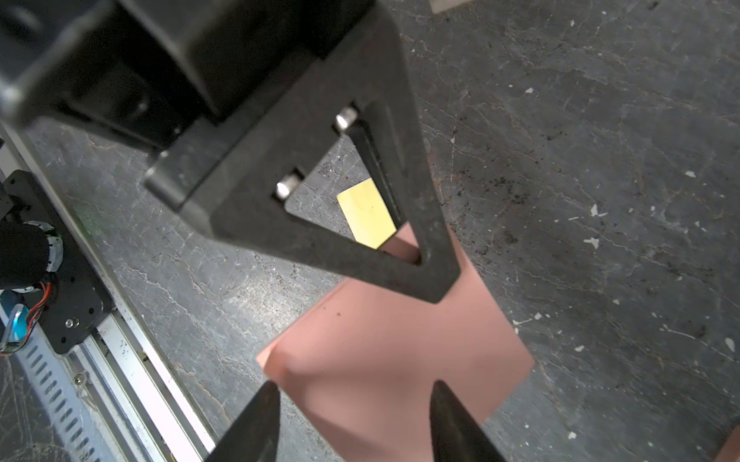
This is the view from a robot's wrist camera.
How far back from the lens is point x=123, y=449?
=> about 269 mm
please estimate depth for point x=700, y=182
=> about 242 mm
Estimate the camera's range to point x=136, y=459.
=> about 267 mm
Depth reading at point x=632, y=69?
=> about 257 mm
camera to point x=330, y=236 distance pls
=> about 78 mm
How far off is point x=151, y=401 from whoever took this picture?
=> about 273 mm
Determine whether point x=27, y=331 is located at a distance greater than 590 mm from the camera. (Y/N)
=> N
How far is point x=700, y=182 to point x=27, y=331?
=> about 633 mm
